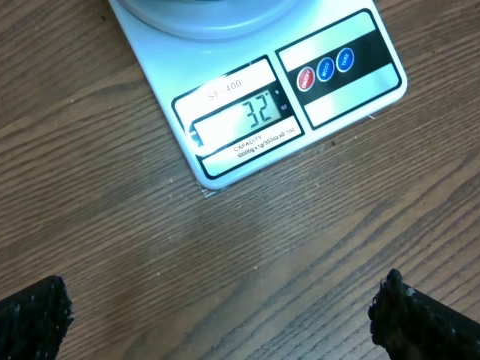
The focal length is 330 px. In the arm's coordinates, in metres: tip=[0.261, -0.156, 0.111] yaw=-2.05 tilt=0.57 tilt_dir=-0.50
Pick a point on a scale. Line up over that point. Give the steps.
Scale: at (270, 70)
Spot straight below the gripper: (223, 252)
Gap right in the picture: about 0.028 m
Gap up in the picture: about 0.115 m
Picture right, in the arm's axes = (cos(yaw), sin(yaw)) = (cos(-2.05), sin(-2.05)) = (-0.461, -0.887)
Picture up, in the arm's axes = (-sin(yaw), cos(yaw)) = (0.887, -0.461)
Move = gap right * picture right + gap up * picture up = 0.028 * (-0.461, -0.887) + 0.115 * (0.887, -0.461) = (0.089, -0.078) m
Target = tip + move = (0.261, -0.156) + (0.089, -0.078) = (0.350, -0.234) m
Distance to move = sqrt(0.089^2 + (-0.078)^2) = 0.118 m
Lined up already (within 0.02 m)? 0.118 >= 0.02, so no
